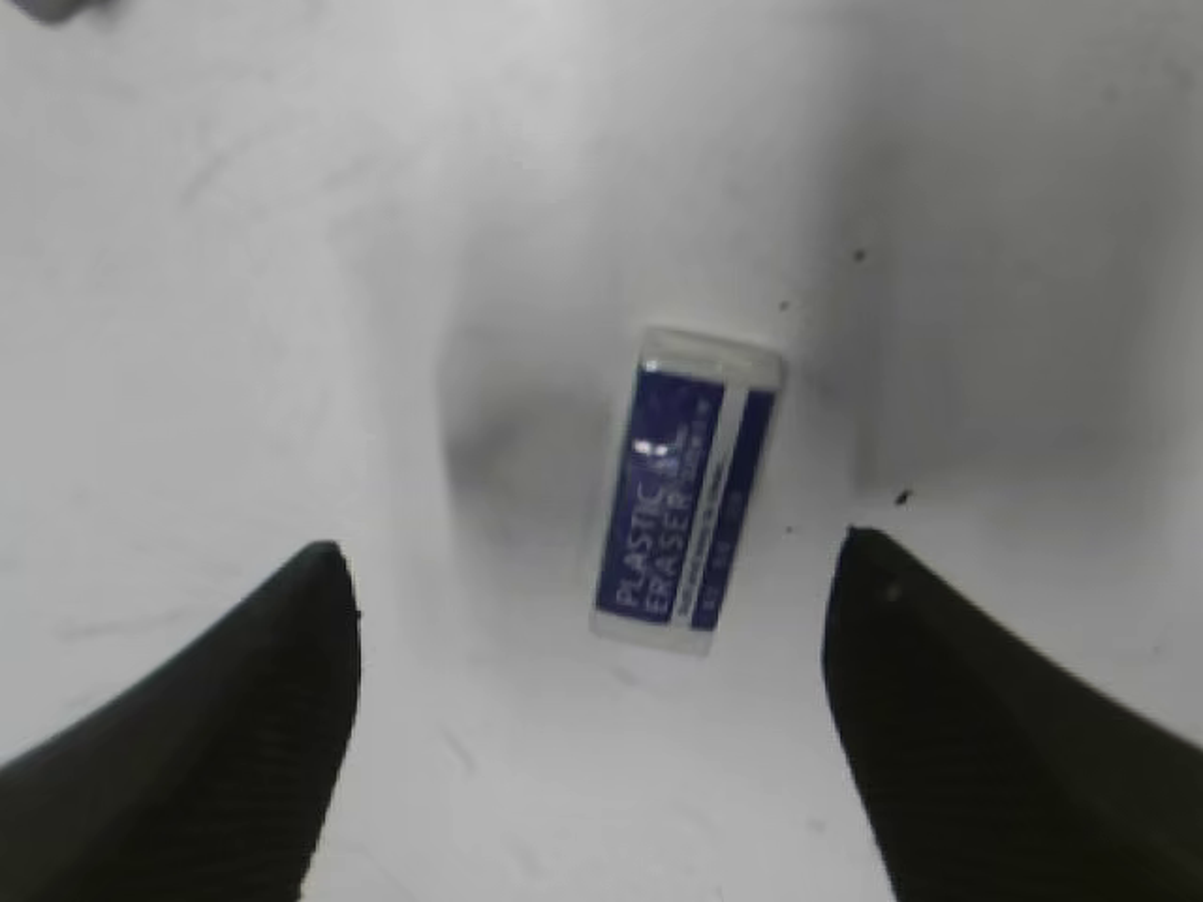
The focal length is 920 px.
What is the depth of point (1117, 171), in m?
0.116
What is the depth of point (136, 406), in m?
0.144
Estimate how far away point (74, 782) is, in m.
0.069
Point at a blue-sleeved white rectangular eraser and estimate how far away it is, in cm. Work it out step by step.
Location: (707, 389)
Endpoints: (616, 478), (747, 505)
Apparent size = sqrt((747 - 616)^2 + (505 - 478)^2) = 134 px
True size ≈ 1.9 cm
Depth = focal length * true size / apparent size = 920 * 1.9 / 134 = 13.0 cm
